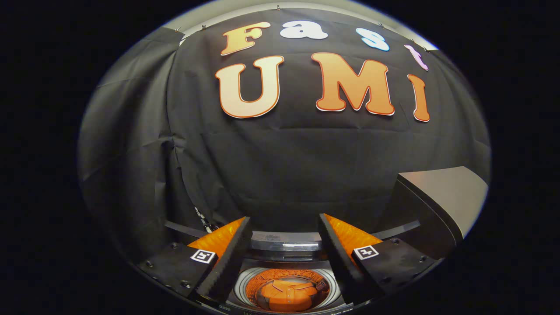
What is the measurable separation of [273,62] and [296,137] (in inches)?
16.19

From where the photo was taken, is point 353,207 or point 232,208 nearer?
point 353,207

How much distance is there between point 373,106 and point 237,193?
841 millimetres

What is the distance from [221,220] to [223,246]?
0.878 meters

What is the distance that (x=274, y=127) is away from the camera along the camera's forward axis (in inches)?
23.25

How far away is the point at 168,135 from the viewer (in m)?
0.530

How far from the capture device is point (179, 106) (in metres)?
0.548

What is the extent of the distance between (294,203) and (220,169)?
0.438 meters

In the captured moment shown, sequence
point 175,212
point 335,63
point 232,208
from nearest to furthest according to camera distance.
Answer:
point 335,63 < point 175,212 < point 232,208

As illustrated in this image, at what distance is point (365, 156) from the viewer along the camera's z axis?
578mm

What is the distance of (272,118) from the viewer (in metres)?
0.578

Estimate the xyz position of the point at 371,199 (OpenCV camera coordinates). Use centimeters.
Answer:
(46.6, 22.4, 64.2)

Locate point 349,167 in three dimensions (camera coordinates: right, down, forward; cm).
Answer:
(29.7, 2.4, 60.5)

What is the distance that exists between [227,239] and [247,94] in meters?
0.630

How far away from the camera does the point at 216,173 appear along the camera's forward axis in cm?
73.4

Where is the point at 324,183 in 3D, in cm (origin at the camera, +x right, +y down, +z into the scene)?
(19.0, 11.1, 64.9)

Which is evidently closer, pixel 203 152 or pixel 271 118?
pixel 271 118

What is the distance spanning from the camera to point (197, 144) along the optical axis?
0.655 meters

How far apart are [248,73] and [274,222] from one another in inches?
35.98

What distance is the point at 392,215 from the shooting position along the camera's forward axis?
25.6 cm

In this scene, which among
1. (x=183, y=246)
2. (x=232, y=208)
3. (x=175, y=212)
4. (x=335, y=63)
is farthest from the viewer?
(x=232, y=208)

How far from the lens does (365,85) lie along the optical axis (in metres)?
0.459

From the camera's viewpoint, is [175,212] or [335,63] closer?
[335,63]
